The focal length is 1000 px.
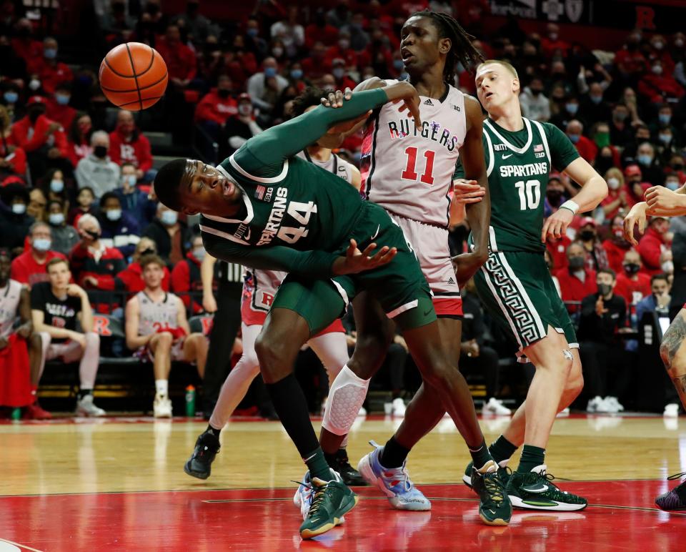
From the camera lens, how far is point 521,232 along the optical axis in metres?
4.93

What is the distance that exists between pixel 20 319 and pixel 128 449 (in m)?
3.63

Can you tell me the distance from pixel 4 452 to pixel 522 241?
3.80 m

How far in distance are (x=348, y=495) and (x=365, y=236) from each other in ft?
3.40

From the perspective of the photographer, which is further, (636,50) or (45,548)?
(636,50)

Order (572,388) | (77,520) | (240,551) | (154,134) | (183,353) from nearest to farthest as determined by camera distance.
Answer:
(240,551) → (77,520) → (572,388) → (183,353) → (154,134)

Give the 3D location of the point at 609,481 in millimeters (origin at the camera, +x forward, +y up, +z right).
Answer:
(5285, -1086, 1411)

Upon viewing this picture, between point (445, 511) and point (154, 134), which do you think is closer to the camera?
point (445, 511)

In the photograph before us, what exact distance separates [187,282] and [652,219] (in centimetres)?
734

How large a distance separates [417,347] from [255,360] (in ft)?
5.10

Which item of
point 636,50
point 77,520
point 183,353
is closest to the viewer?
point 77,520

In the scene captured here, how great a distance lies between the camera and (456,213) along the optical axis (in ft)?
16.3

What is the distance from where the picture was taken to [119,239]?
12.0m

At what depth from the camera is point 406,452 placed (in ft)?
15.0

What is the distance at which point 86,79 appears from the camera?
14.9m

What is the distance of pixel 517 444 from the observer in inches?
200

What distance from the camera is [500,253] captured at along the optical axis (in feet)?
16.0

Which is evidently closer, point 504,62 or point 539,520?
point 539,520

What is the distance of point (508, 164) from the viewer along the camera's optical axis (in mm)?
4973

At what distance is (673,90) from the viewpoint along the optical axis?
72.0 ft

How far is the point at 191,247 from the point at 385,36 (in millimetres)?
8277

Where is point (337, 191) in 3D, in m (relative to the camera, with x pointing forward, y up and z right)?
(4.05, 0.34, -0.02)

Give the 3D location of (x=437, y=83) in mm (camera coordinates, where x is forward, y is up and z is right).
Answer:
(4680, 902, 443)
